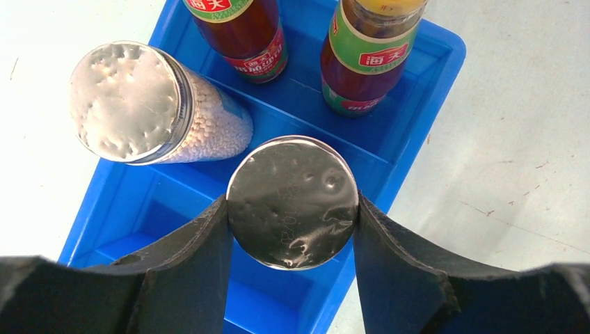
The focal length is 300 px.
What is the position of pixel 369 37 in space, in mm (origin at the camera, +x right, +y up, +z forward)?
(29, 52, 119)

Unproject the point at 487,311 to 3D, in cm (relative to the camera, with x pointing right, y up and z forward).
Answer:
(3.1, -2.4, 4.8)

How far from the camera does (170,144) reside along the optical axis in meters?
0.142

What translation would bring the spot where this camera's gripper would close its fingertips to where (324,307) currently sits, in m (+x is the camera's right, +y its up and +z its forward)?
(0.020, -0.078, 0.053)

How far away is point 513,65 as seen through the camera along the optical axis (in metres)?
0.267

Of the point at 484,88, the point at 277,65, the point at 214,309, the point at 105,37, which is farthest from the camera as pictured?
the point at 105,37

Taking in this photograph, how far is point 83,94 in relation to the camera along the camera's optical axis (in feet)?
0.454

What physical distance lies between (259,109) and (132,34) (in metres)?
0.152

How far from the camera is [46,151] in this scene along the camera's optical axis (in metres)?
0.309

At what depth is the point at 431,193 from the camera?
27.8 cm

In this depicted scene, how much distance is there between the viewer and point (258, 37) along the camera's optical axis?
0.183m

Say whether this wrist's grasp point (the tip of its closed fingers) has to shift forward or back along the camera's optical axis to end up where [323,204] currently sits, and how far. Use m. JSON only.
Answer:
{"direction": "back", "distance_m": 0.024}

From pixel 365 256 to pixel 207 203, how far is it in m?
0.211

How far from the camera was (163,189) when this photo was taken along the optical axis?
0.963 feet

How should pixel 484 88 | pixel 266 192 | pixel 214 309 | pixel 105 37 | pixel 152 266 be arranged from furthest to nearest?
pixel 105 37, pixel 484 88, pixel 266 192, pixel 214 309, pixel 152 266

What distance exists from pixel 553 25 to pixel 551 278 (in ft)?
1.082

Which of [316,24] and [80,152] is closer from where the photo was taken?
[316,24]

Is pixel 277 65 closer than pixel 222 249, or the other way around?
pixel 222 249

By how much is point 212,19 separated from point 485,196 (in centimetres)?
26.9

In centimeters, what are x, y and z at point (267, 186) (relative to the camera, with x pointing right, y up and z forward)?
(-1.3, -0.8, 12.7)

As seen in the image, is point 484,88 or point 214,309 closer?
point 214,309

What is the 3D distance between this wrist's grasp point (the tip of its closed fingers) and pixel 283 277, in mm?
165

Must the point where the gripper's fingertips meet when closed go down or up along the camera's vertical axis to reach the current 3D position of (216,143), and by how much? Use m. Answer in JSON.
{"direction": "up", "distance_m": 0.032}

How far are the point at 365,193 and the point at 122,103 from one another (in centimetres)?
17.3

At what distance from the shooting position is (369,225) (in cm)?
11.0

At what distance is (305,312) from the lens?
0.269 metres

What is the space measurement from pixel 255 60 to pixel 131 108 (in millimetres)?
99
